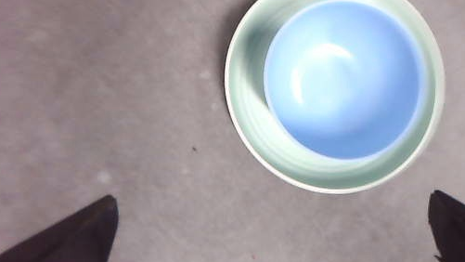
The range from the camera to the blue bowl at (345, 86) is 16 inches.
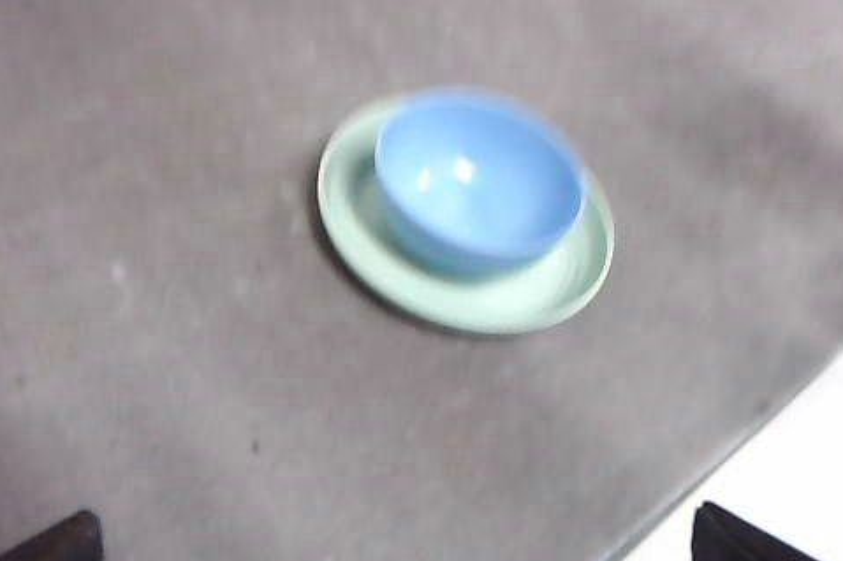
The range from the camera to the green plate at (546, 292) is 21 inches.
